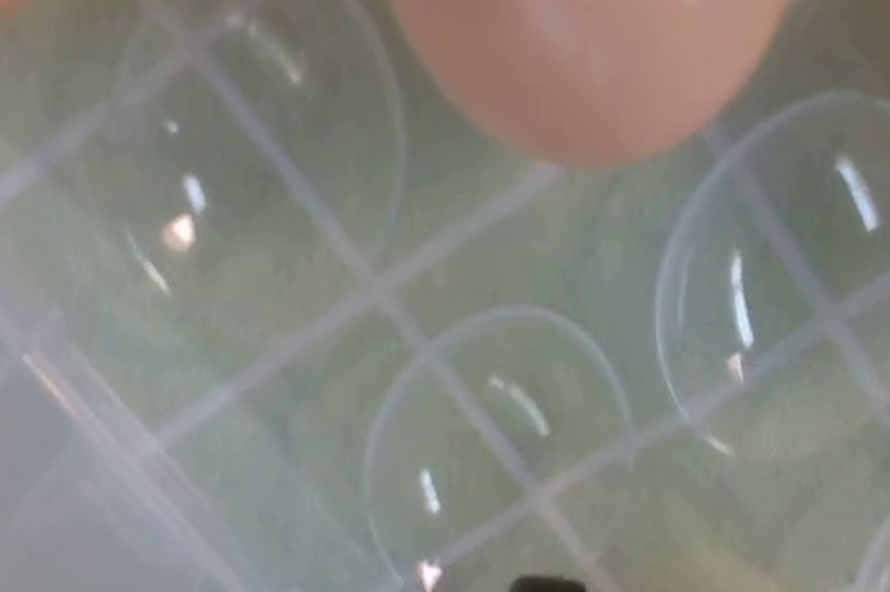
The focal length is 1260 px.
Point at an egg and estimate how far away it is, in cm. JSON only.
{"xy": [590, 30], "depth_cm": 11.9}
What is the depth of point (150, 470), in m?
0.19
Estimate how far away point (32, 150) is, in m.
0.17
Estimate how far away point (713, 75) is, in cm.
12.5
